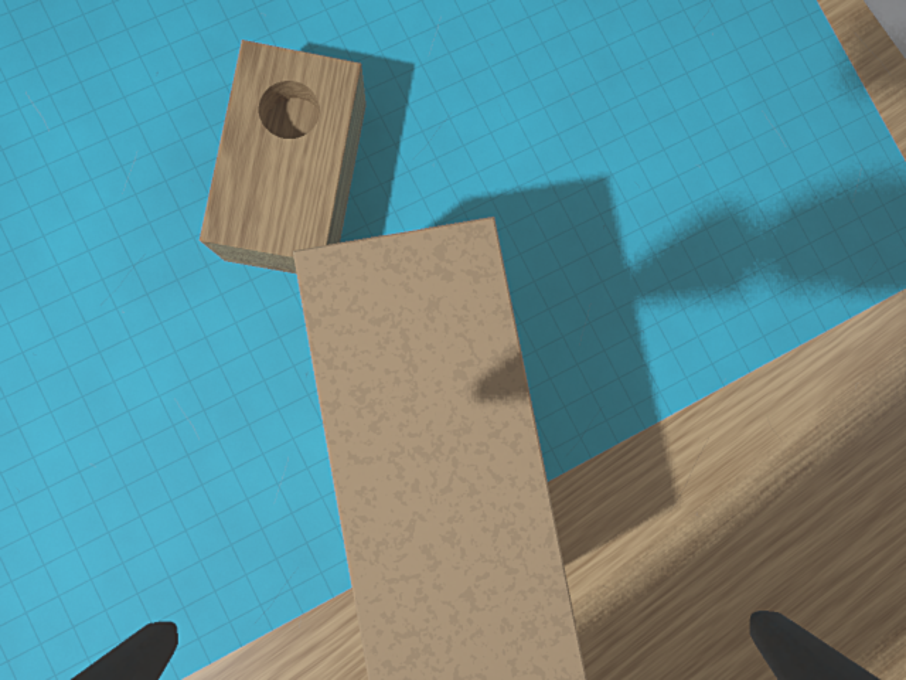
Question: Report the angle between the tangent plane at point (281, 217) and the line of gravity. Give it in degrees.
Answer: 90°

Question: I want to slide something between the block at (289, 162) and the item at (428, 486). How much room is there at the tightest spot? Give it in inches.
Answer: 0.4 inches

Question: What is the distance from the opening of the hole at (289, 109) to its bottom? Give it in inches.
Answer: 0.7 inches

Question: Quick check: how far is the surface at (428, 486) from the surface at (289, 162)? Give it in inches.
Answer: 6.8 inches

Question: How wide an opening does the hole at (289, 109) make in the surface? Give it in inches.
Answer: 1.1 inches

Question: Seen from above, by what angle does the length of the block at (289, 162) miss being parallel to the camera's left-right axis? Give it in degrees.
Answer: 80°

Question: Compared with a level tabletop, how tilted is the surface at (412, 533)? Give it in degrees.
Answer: 0°

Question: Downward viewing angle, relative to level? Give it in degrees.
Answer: 83°

